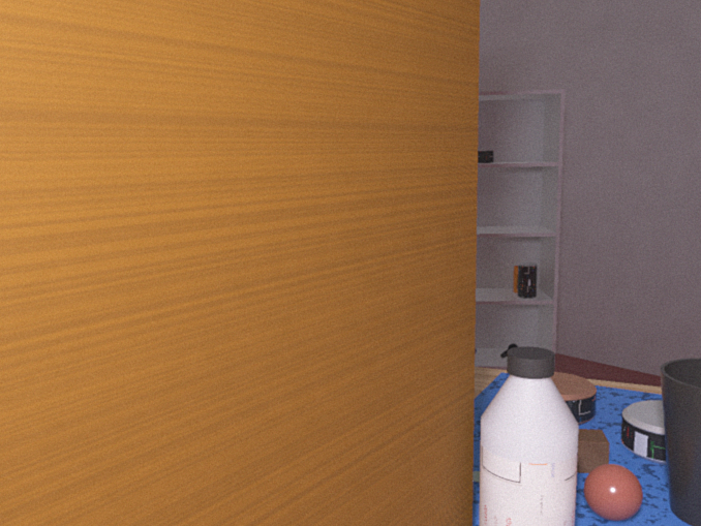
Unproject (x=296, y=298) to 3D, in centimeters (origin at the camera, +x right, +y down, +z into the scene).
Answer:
(-2.5, 1.6, 31.6)

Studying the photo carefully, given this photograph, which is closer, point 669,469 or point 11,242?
point 11,242

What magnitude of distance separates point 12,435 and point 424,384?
25.8 centimetres

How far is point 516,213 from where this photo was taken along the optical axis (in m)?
2.620

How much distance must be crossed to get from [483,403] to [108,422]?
2.004 feet

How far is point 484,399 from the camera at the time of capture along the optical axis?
0.804 m

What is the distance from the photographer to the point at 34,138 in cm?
21.0

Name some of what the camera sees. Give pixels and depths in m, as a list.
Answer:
- ball [613,492]: 0.518 m
- cube [591,450]: 0.611 m
- bottle [527,478]: 0.432 m

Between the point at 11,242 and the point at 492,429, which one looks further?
the point at 492,429

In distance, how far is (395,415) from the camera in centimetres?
39.4

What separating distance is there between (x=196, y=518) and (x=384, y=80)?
230 millimetres

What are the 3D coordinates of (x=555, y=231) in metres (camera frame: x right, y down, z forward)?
(0.710, -0.107, 2.397)

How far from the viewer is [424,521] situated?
43.3 cm

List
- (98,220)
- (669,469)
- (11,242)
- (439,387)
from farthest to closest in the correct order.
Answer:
(669,469)
(439,387)
(98,220)
(11,242)

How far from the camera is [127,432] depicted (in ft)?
0.806

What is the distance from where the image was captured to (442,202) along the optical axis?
41.8 cm

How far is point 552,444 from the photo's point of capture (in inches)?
16.85

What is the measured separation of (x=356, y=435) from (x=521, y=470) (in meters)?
0.131
